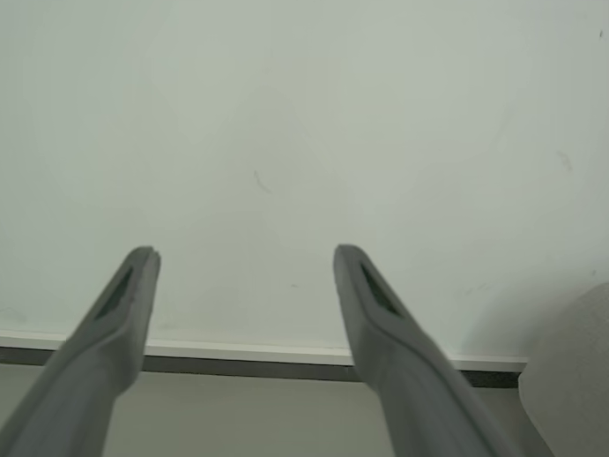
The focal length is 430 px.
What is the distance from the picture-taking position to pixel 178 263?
63.2 centimetres

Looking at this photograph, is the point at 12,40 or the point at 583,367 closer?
the point at 12,40

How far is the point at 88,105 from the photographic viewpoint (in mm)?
507

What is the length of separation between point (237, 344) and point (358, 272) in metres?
0.66

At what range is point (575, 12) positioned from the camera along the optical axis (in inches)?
21.75

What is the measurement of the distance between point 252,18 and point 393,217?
332 mm

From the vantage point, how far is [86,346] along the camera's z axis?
7.1cm

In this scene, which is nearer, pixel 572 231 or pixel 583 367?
pixel 583 367

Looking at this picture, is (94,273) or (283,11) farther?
(94,273)

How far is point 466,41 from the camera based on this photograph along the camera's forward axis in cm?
54.8

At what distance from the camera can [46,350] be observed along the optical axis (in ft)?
2.16

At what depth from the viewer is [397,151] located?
23.63 inches

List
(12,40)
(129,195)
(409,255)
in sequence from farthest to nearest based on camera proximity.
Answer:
(409,255) → (129,195) → (12,40)

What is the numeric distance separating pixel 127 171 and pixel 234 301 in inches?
10.34

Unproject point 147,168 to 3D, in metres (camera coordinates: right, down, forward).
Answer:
(-0.211, -0.081, 0.557)

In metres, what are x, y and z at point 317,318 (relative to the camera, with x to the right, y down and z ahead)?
(0.020, 0.148, 0.718)

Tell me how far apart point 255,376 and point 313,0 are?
1.932 ft

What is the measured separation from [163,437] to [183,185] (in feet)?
1.25

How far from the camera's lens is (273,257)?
2.132 ft

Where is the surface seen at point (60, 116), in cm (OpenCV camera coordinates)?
(-31.0, -14.4, 50.7)

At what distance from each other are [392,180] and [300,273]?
192mm

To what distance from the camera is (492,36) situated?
1.805 ft

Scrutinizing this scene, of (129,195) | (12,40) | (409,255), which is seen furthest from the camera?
(409,255)
